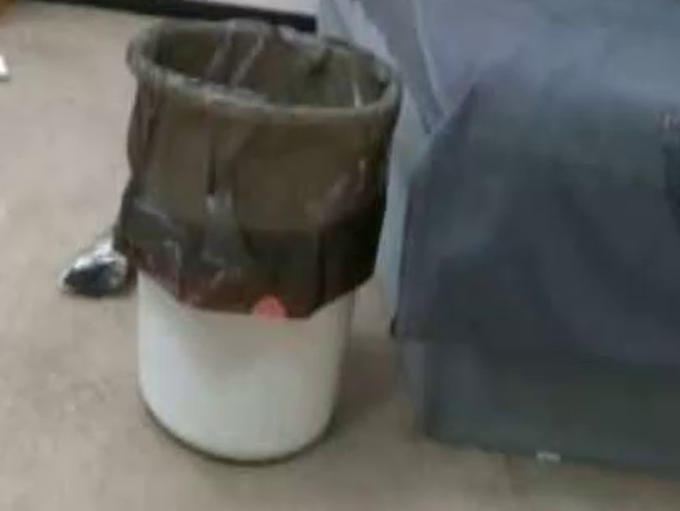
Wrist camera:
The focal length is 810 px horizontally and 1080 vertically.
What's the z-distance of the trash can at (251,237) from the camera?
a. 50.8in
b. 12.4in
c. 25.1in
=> c
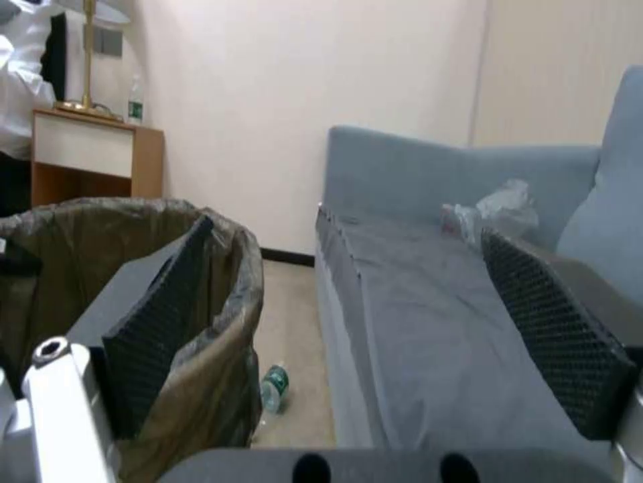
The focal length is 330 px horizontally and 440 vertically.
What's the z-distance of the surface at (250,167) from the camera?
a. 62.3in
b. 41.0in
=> a
